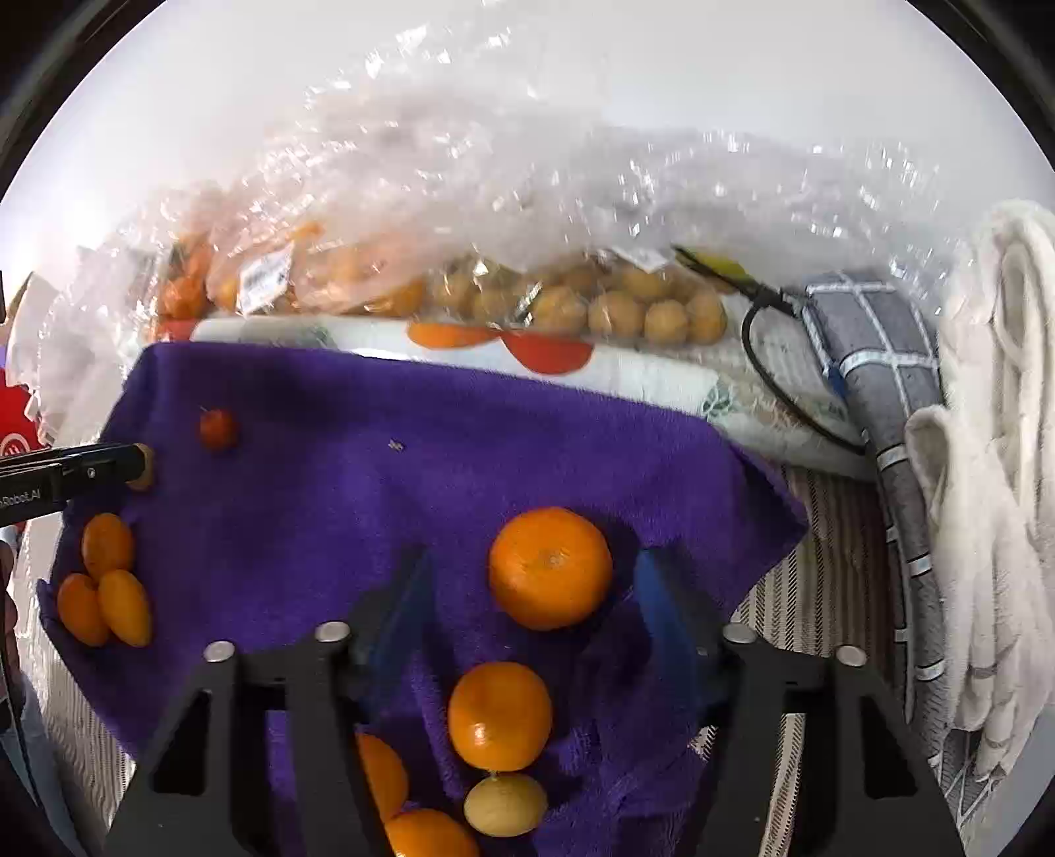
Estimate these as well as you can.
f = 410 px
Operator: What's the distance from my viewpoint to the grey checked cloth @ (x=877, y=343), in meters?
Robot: 0.126 meters
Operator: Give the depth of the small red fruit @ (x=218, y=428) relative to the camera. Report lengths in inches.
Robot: 6.2 inches
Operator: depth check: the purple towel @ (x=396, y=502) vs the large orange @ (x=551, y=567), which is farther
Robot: the purple towel
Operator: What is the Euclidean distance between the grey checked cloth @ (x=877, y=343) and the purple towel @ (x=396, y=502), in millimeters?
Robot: 217 millimeters
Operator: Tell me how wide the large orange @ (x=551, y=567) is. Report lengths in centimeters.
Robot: 3.8 centimeters
